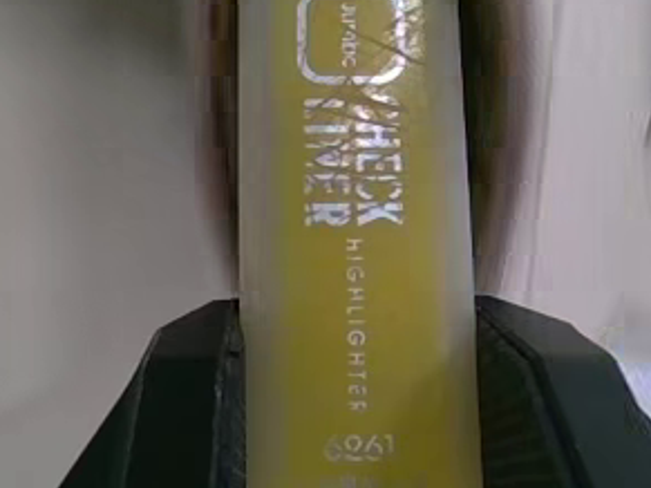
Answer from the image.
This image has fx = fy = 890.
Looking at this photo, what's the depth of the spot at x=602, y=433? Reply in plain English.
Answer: Somewhere near 7.0 centimetres.
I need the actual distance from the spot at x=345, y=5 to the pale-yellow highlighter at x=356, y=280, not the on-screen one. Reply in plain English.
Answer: Just about 2.9 centimetres.
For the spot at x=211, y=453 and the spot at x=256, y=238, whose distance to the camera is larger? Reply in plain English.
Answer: The spot at x=256, y=238, it's more distant.
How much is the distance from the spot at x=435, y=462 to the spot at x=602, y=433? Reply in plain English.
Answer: I get 2.3 centimetres.
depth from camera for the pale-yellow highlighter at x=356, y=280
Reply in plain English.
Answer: Approximately 9.1 centimetres.
